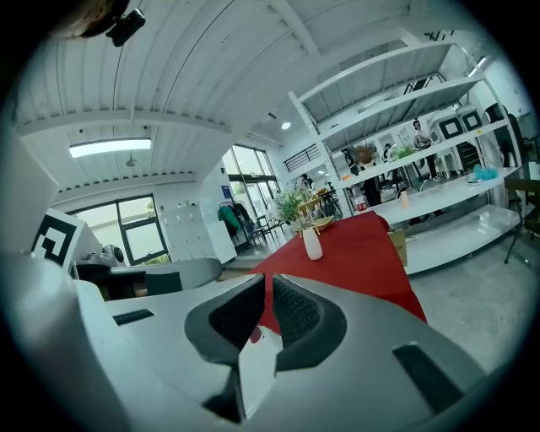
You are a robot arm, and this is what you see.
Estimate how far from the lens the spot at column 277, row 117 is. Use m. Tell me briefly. Estimated at 4.82 m.
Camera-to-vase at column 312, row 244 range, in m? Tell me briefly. Depth: 0.46 m.
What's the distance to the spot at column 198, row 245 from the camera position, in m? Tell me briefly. 2.58 m or so.
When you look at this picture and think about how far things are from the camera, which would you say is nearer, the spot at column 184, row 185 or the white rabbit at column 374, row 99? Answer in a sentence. I don't see the white rabbit anywhere in the frame.
